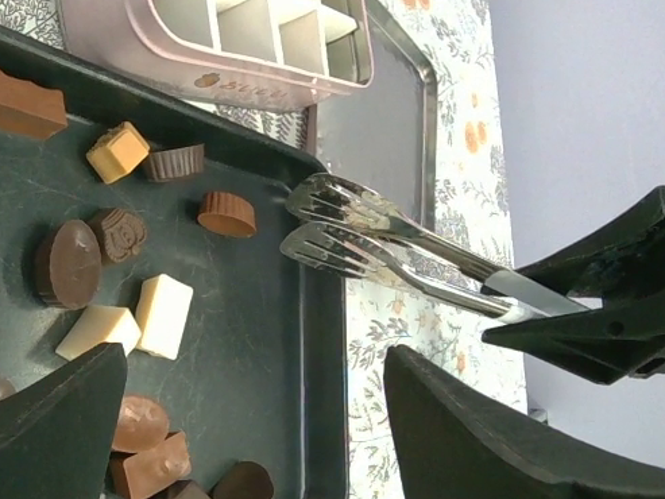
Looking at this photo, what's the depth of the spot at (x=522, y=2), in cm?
82 centimeters

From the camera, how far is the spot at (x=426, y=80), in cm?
58 centimeters

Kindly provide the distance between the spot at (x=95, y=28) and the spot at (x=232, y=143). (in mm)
95 millimeters

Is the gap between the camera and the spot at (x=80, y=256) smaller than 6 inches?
no

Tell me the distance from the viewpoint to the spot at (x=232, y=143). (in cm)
31 centimeters

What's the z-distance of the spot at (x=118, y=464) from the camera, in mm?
235 millimeters

